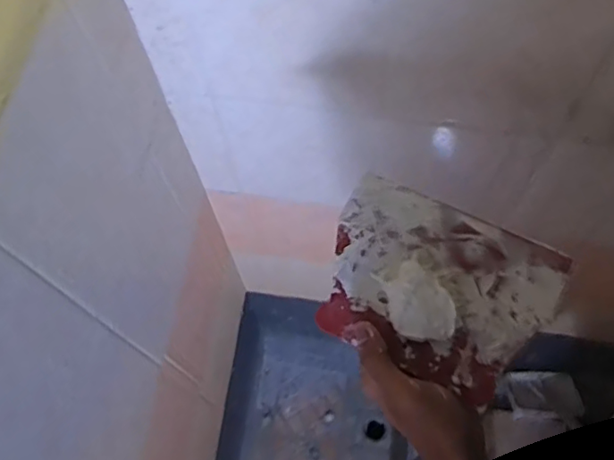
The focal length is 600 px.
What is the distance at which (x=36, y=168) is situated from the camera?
46.9 cm

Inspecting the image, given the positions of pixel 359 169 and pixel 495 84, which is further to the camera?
pixel 359 169

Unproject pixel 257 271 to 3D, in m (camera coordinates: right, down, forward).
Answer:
(-0.116, 0.097, 1.410)

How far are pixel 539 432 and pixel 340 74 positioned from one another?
52.78 inches

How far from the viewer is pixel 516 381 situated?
63.73 inches

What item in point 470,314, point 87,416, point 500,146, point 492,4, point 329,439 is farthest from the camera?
point 329,439

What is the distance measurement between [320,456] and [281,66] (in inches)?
57.00

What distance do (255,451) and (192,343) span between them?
0.874 metres

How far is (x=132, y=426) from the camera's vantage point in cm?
76.6

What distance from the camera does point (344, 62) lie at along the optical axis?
0.636 meters

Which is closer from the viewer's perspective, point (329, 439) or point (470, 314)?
point (470, 314)

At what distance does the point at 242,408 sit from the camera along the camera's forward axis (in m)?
1.648

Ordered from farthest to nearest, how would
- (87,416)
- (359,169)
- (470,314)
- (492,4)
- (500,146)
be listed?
(359,169) > (500,146) > (87,416) > (492,4) > (470,314)

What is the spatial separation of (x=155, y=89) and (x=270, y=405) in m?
1.349

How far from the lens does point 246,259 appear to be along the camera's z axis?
4.478 feet

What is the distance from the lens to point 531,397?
5.298 feet

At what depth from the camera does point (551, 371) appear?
161.6 centimetres

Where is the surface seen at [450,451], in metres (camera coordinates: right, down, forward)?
(0.099, 0.152, 0.413)

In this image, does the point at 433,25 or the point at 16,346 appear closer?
the point at 16,346

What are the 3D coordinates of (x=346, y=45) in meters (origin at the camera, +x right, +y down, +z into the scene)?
(0.040, -0.189, 0.611)

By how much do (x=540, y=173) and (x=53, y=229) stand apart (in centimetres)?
56.0

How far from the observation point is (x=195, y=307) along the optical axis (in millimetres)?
987
